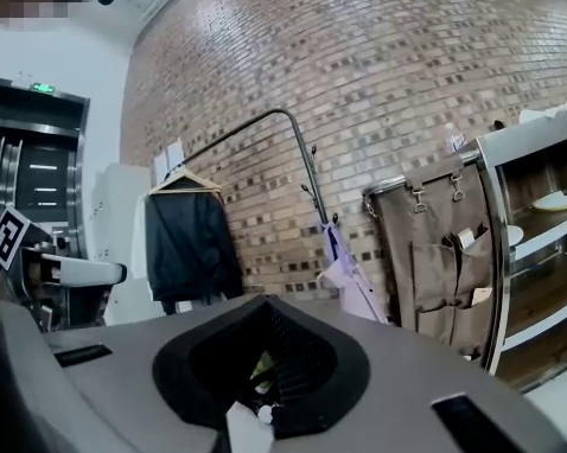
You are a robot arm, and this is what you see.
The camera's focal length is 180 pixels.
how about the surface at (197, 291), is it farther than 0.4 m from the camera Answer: yes
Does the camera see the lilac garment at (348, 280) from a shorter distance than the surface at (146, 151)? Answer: yes
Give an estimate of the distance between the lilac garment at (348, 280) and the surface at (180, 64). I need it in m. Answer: The distance from the lilac garment at (348, 280) to the surface at (180, 64) is 2.351 m.
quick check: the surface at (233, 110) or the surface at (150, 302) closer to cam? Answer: Of the surface at (233, 110) and the surface at (150, 302), the shallower in depth is the surface at (233, 110).
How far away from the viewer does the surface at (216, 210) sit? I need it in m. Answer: Measured from the camera, the surface at (216, 210) is 1.088 m away.
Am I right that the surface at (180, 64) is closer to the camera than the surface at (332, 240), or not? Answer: no
